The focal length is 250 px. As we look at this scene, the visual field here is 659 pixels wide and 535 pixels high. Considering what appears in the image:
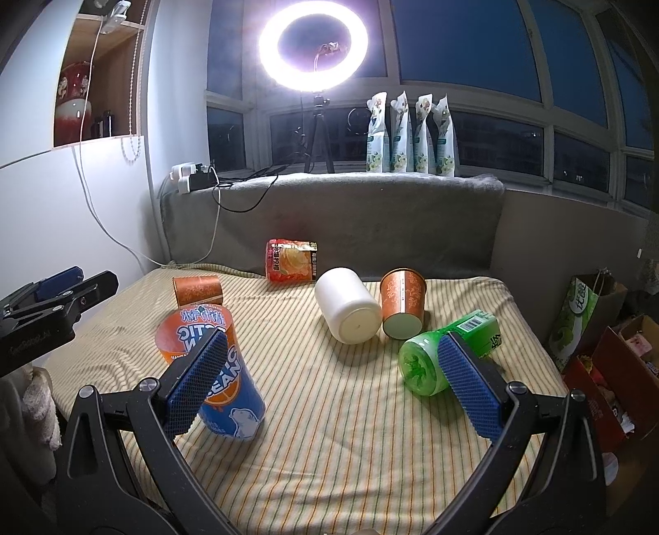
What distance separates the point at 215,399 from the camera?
0.526 ft

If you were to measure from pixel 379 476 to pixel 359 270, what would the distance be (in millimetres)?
421

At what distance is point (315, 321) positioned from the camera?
0.380 meters

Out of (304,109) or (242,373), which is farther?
(304,109)

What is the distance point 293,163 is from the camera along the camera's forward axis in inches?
50.81

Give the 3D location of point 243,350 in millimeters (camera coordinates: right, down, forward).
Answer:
(-121, 124, 319)

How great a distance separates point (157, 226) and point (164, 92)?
1.435 ft

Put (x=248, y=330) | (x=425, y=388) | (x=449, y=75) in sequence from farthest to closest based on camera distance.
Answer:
(x=449, y=75) → (x=248, y=330) → (x=425, y=388)

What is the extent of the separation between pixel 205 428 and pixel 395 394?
205mm

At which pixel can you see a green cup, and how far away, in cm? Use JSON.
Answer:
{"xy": [422, 364], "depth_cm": 21.6}

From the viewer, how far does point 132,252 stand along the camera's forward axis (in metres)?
0.544

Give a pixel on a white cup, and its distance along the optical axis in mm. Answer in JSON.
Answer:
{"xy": [348, 307], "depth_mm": 298}

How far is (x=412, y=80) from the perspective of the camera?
0.968 m

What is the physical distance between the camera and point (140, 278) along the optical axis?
0.576 m

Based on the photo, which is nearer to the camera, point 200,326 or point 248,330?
point 200,326

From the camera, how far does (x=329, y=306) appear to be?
31.9 centimetres

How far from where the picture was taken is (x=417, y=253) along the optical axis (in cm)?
50.6

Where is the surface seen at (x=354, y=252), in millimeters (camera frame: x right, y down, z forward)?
(49, -17, 530)

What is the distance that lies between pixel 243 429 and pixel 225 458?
43 mm
